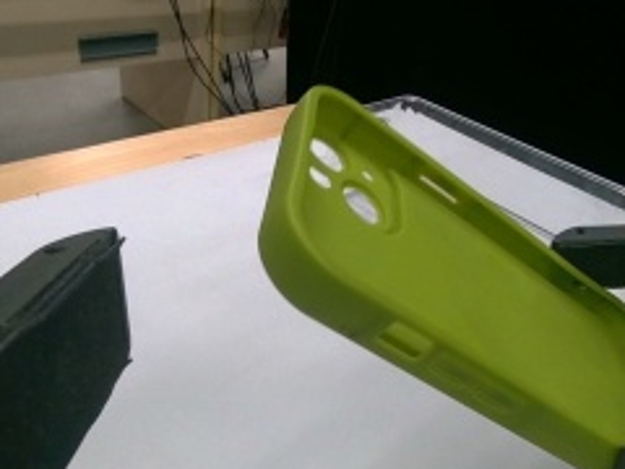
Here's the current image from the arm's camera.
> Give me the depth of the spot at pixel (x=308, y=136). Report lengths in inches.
approximately 5.3 inches
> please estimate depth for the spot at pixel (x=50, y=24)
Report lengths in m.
approximately 1.332 meters
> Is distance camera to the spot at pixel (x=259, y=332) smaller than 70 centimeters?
yes
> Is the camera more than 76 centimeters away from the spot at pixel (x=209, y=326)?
no
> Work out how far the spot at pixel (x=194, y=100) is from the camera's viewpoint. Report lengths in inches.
approximately 70.0 inches
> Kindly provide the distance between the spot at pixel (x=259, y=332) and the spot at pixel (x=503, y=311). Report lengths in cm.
approximately 18.0 centimeters
